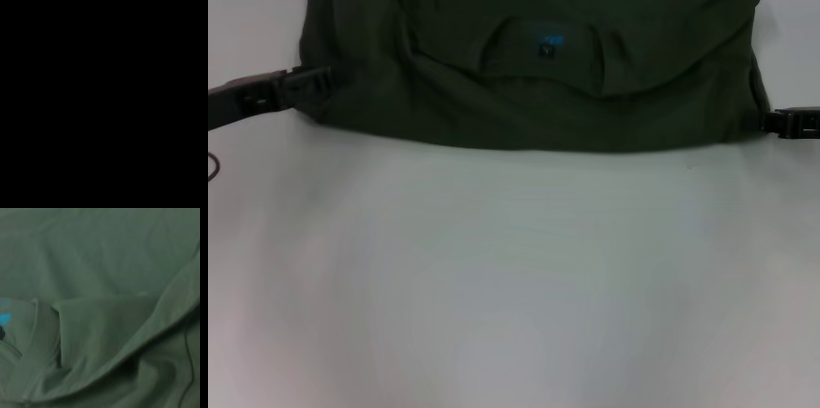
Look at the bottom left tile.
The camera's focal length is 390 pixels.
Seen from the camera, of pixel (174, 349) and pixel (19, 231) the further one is pixel (19, 231).
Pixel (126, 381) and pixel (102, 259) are 15.5 cm apart.
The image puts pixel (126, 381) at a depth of 27.1 cm.
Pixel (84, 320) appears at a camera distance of 32.5 cm.
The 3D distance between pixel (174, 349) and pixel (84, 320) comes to 8.8 cm.
